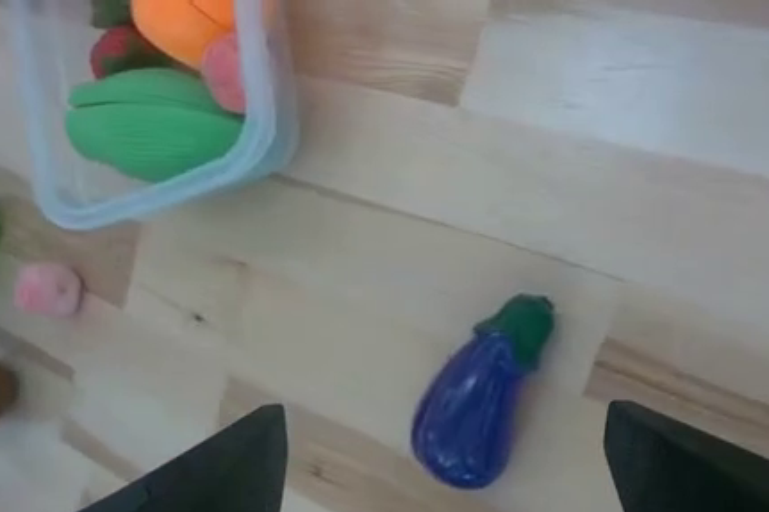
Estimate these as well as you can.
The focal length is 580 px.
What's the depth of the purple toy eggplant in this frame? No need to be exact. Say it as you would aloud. Twenty centimetres.
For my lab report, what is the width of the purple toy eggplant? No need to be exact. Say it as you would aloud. Three centimetres.
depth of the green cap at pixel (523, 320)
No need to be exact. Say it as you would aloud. Twenty centimetres.
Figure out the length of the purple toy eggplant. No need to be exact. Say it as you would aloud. Seven centimetres.
